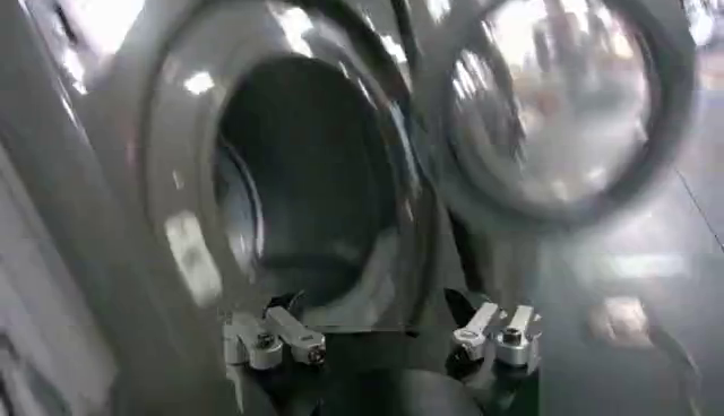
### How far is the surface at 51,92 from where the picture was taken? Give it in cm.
28.8

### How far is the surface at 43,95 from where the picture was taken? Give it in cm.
28.6

